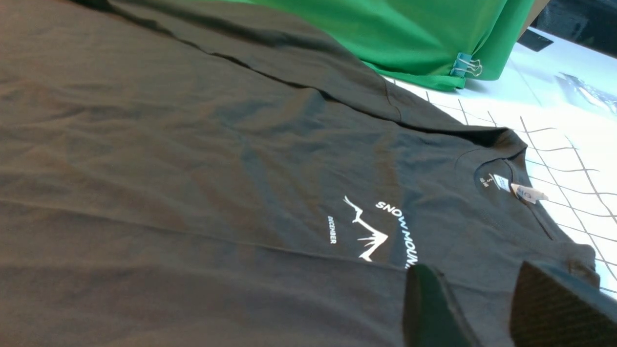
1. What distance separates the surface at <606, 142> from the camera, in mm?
approximately 692 mm
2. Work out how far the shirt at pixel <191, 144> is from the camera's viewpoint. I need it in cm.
approximately 37.8 cm
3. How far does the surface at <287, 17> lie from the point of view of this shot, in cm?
approximately 59.7 cm
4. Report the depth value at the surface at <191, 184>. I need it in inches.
approximately 13.4 in
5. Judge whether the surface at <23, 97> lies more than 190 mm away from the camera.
yes
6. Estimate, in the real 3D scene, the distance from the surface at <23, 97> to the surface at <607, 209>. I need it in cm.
approximately 59.7 cm
